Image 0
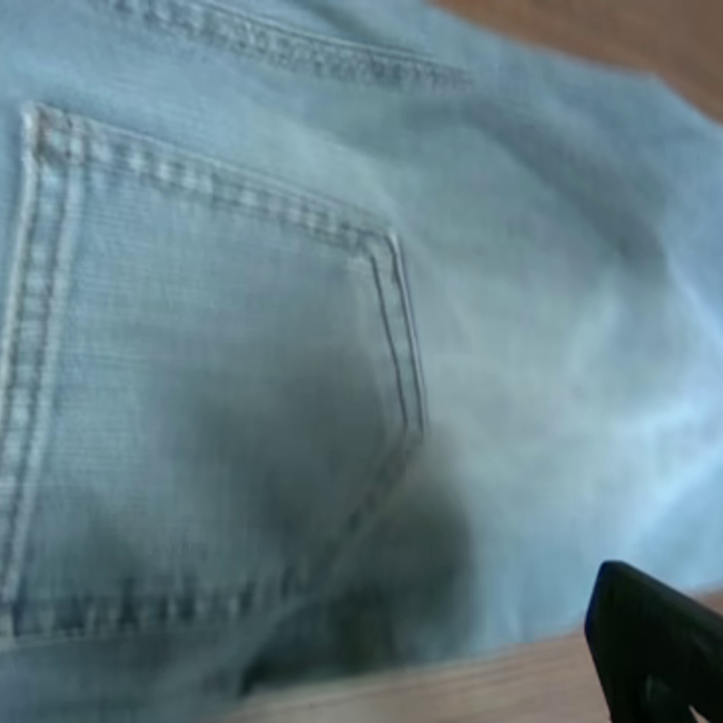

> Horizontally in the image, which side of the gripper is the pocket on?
left
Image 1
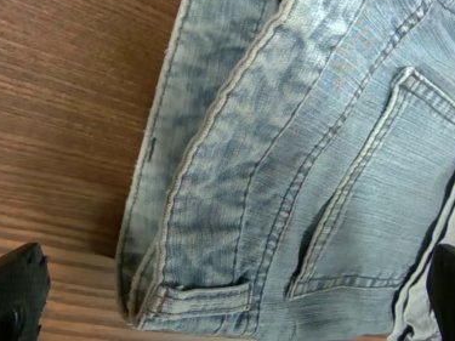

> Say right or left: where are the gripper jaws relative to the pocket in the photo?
left
